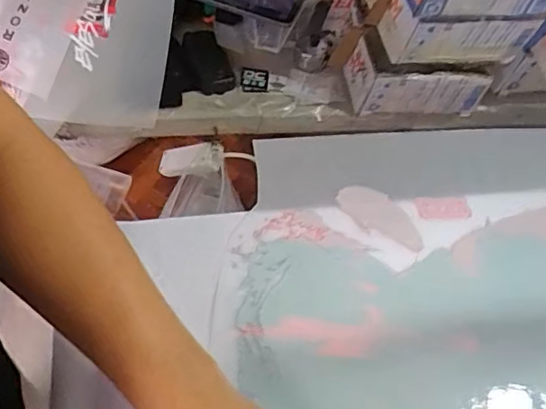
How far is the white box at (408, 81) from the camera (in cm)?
71.3
